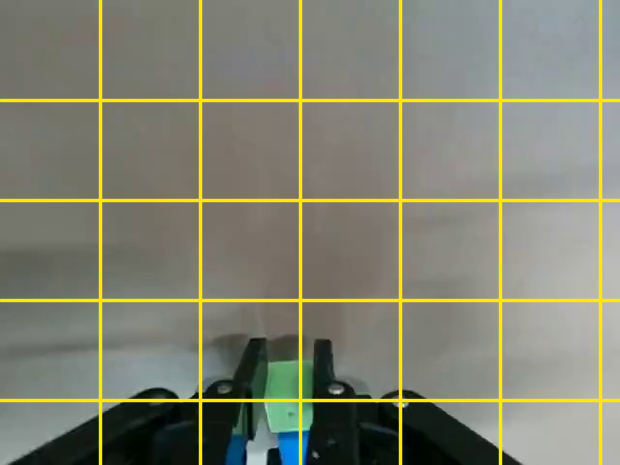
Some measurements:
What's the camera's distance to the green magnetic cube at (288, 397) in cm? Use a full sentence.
The camera's distance to the green magnetic cube at (288, 397) comes out to 13.8 centimetres.
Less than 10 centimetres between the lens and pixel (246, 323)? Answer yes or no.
no
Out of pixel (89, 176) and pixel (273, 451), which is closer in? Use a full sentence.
Out of pixel (89, 176) and pixel (273, 451), closest to the camera is pixel (89, 176).
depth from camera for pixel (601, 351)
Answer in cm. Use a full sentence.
Pixel (601, 351) has a depth from the camera of 17.9 centimetres.
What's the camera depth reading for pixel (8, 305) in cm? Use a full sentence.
In this image, the depth of pixel (8, 305) is roughly 15.9 centimetres.
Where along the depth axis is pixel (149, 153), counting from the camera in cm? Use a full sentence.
Pixel (149, 153) has a depth from the camera of 14.1 centimetres.
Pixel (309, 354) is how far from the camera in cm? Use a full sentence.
Pixel (309, 354) sits 17.1 centimetres from the camera.
